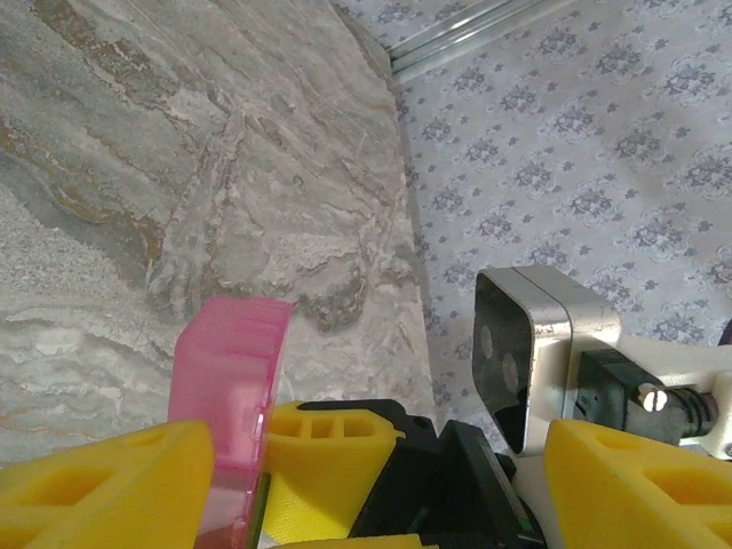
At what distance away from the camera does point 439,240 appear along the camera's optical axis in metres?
0.698

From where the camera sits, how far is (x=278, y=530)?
0.470 feet

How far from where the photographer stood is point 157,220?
31.5 cm

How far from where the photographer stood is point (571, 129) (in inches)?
23.65

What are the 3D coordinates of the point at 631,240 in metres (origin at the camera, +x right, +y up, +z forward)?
(0.324, 0.043, 0.554)

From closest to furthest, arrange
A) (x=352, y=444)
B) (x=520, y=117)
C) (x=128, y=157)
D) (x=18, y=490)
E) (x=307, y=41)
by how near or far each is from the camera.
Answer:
(x=18, y=490)
(x=352, y=444)
(x=128, y=157)
(x=307, y=41)
(x=520, y=117)

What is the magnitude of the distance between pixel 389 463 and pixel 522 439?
0.046 meters

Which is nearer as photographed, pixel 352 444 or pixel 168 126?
pixel 352 444

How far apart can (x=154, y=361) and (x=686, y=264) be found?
0.566 meters

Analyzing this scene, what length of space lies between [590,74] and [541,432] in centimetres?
61.9

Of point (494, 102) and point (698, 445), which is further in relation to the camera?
point (494, 102)

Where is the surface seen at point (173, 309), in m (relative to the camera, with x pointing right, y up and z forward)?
(-0.139, -0.024, 0.313)

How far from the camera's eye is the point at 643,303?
0.545 metres

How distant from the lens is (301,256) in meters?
0.434

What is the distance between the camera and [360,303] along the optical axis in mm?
505

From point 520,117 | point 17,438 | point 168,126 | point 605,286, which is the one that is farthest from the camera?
point 520,117

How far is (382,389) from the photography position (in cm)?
50.9

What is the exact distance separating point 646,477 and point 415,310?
21.05 inches

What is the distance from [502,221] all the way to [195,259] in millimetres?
451

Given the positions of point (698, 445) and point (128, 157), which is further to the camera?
point (128, 157)

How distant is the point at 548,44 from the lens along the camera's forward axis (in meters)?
0.621

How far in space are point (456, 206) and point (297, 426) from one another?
579 mm

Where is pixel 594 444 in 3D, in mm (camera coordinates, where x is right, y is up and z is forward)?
(40, -30, 80)
